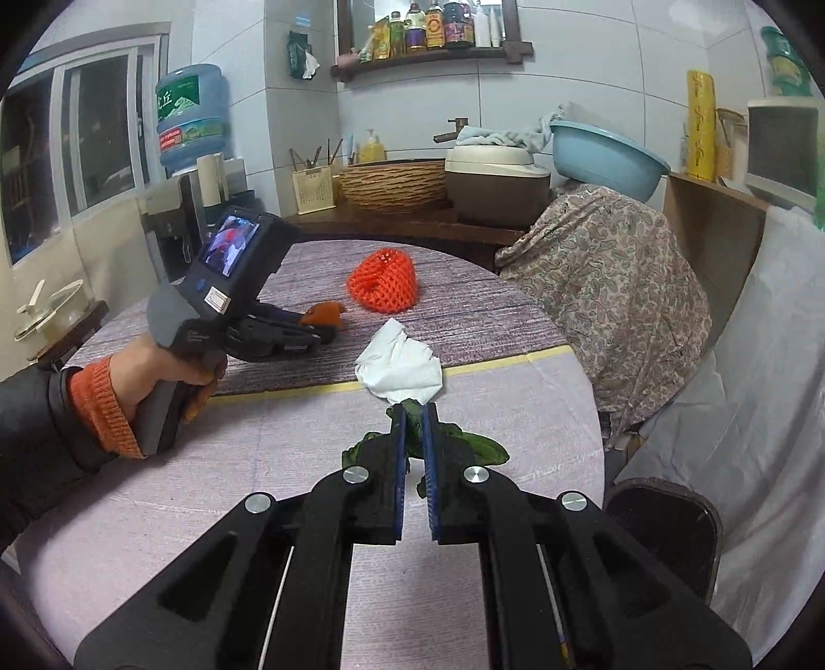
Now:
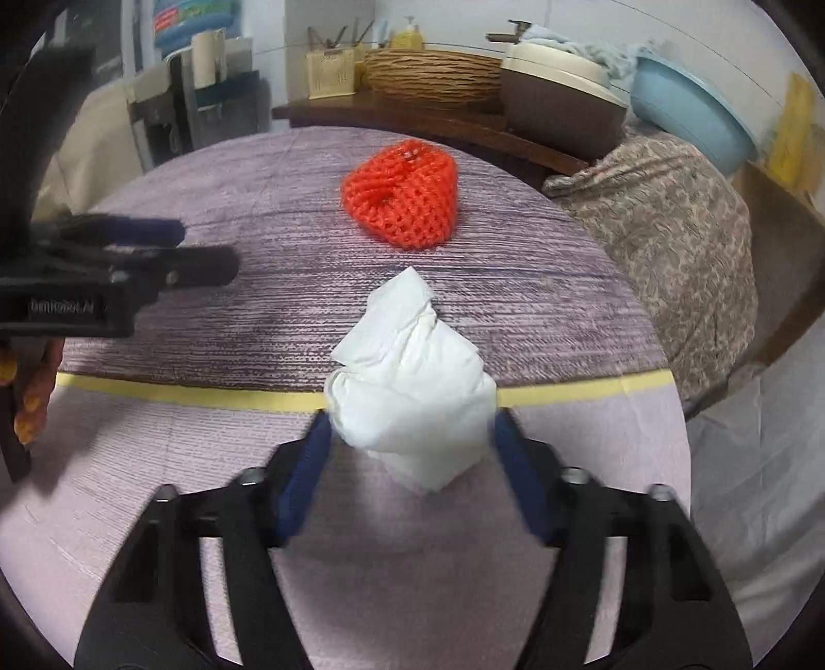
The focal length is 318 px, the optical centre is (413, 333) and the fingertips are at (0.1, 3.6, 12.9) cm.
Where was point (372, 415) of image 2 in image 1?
[379, 377]
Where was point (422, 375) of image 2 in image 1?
[401, 358]
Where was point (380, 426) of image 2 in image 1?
[384, 381]
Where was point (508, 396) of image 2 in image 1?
[451, 370]
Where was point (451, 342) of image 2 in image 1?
[414, 344]
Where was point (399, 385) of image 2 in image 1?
[391, 364]
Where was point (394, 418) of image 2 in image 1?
[390, 377]
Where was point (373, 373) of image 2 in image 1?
[377, 362]
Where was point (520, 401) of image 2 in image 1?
[458, 371]
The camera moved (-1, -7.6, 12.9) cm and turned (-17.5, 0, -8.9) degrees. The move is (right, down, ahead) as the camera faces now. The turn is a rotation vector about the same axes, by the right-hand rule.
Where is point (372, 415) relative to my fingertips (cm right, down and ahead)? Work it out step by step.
Same point in image 1: (379, 377)
Lens distortion: small
With the camera's turn undone = (379, 377) rotated by (17.5, 0, 8.9) degrees = (380, 274)
Disparity in y = 274 - 415 = -141 px
Pixels from centre = 274 - 333 = -59 px
Depth = (focal length · move down - pixels from centre · move ahead) / disparity = (318 · (-7.6) - (-59) · 12.9) / (-141) = (-2416.8 - (-761.1)) / (-141) = -1655.7 / (-141) = 11.7 cm
Right of the camera ≈ -1.6 cm
Down from the camera ≈ 3.2 cm
From the fingertips = (right, down, depth) - fingertips = (-1.6, 3.2, 11.7) - (0.1, 3.6, 12.9) = (-1.7, -0.4, -1.2) cm
If I closed now, would that point be between the fingertips? yes
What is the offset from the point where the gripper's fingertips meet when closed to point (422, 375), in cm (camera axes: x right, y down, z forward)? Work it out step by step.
Same point in image 1: (401, 358)
Lens distortion: small
With the camera's turn undone = (401, 358) rotated by (17.5, 0, 8.9) degrees = (405, 258)
Disparity in y = 258 - 375 = -117 px
Pixels from centre = 258 - 333 = -75 px
Depth = (focal length · move down - pixels from centre · move ahead) / disparity = (318 · (-7.6) - (-75) · 12.9) / (-117) = (-2416.8 - (-967.5)) / (-117) = -1449.3 / (-117) = 12.4 cm
Right of the camera = (x - centre x) · depth / focal length = (422 - 413) · 12.4 / 318 = 0.4 cm
Down from the camera = (y - centre y) · depth / focal length = (375 - 333) · 12.4 / 318 = 1.6 cm
From the fingertips = (right, down, depth) - fingertips = (0.4, 1.6, 12.4) - (0.1, 3.6, 12.9) = (0.3, -2.0, -0.5) cm
If I closed now, would that point be between the fingertips? no
